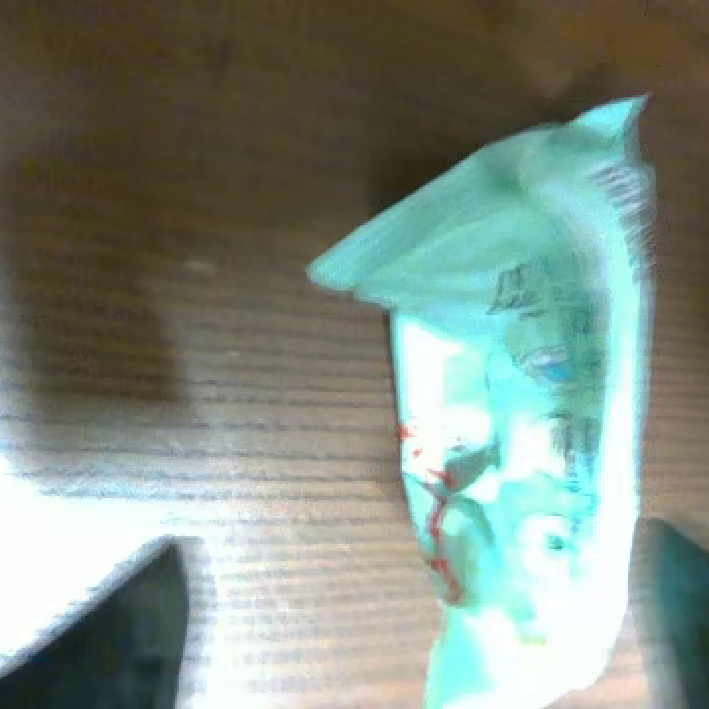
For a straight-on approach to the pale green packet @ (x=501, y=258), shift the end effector 2 cm right and 4 cm up.
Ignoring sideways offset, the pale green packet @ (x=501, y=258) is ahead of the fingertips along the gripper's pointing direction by 3 cm.
